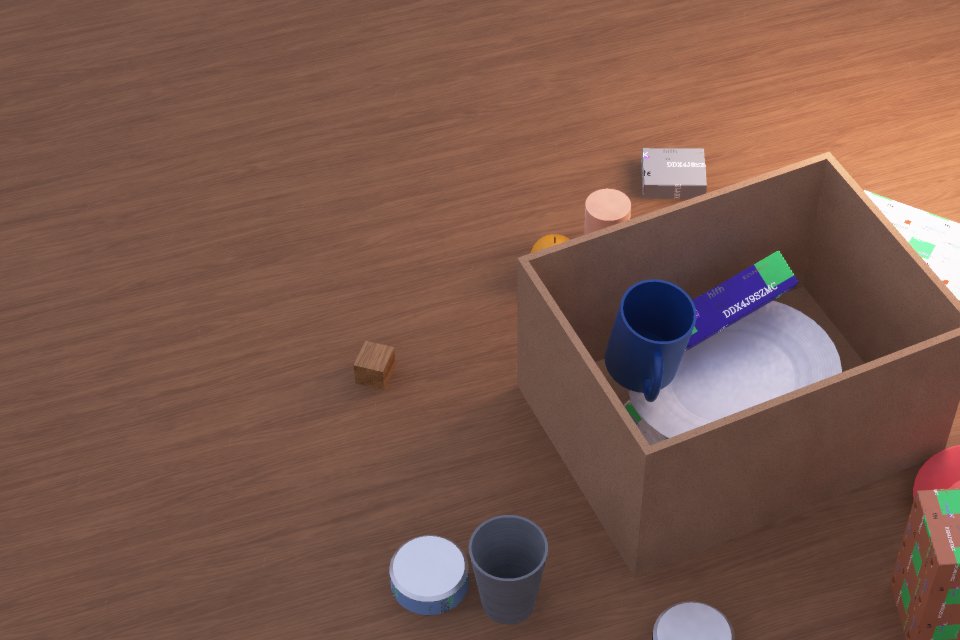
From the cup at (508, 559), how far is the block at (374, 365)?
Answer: 0.32 m
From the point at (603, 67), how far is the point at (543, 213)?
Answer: 0.31 m
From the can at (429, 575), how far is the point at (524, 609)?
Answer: 0.11 m
